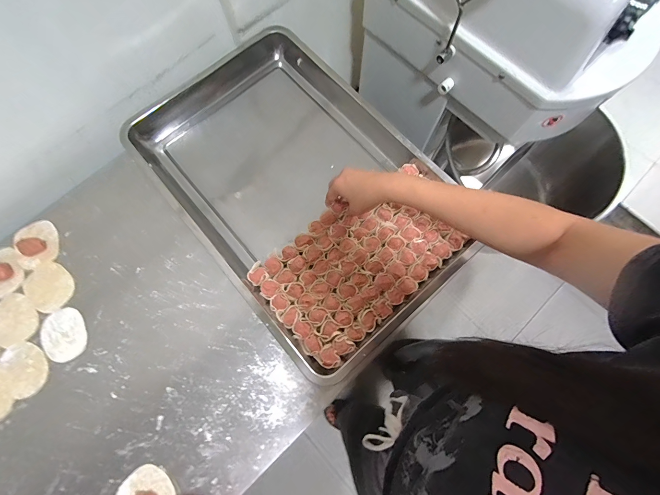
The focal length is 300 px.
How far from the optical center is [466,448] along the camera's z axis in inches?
8.08

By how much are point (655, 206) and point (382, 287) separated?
148.4 cm

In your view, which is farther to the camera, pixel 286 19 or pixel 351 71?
pixel 351 71

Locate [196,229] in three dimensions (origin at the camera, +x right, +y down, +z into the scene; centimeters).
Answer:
(-22.0, -3.0, 50.3)

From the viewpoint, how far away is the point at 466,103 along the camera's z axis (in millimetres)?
666

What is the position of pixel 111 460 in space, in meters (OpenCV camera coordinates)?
(-0.327, 0.319, 0.457)

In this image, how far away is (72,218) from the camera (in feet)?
1.82

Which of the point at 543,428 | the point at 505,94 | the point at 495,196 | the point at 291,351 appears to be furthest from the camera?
the point at 505,94

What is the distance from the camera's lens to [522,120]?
23.34 inches

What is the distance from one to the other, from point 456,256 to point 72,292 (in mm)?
658

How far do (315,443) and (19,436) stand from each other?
3.039 feet

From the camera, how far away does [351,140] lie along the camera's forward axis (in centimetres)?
59.5

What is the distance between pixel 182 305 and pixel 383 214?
0.38m

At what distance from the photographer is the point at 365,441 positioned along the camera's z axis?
0.42 metres

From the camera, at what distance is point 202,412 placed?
0.47 metres

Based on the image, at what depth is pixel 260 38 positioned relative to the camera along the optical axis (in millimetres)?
614

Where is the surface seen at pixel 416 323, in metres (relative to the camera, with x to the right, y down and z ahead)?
(0.378, 0.332, 1.329)

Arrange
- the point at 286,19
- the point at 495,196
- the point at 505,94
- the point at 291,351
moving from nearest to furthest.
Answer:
the point at 495,196 < the point at 291,351 < the point at 505,94 < the point at 286,19

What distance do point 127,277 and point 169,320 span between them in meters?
0.11

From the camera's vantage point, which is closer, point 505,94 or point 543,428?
point 543,428

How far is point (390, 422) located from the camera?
1.324ft

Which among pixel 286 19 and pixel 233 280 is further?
pixel 286 19

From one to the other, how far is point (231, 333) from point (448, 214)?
383 millimetres
